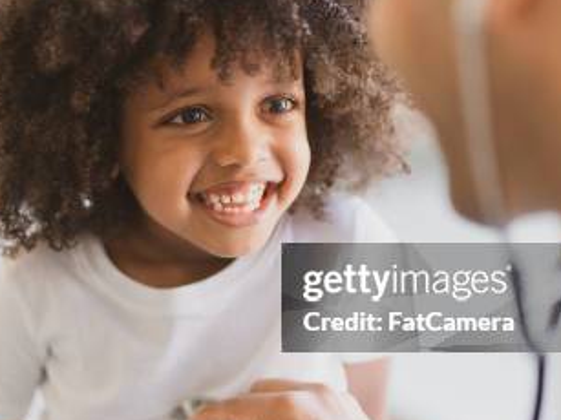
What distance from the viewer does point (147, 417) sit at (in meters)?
1.09

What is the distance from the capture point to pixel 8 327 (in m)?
1.08

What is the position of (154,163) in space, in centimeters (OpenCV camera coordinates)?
(-10, -4, 102)

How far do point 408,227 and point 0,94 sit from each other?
0.80 metres

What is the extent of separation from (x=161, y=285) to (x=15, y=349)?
13 cm

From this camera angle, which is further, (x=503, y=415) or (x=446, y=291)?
(x=503, y=415)

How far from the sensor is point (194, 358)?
3.57 feet

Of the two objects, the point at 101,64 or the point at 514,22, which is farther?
the point at 101,64

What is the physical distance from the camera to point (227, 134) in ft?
3.25

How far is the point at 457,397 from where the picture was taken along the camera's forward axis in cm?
211

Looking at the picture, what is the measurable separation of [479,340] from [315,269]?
0.18 m

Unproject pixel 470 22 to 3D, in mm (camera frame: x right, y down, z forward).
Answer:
(87, -86, 609)

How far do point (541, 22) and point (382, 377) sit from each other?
0.63 m

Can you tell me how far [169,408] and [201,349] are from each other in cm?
6

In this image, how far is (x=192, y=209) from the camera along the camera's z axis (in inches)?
40.1

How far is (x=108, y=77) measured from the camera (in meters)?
1.01

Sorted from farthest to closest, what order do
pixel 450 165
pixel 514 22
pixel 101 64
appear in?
pixel 101 64
pixel 450 165
pixel 514 22

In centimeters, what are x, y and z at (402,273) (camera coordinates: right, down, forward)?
(10, 5, 114)

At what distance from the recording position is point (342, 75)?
1.05 meters

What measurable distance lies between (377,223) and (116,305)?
0.24m

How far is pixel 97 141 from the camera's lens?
1055 mm

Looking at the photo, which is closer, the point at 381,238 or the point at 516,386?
the point at 381,238

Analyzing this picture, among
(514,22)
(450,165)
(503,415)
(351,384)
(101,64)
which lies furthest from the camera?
(503,415)
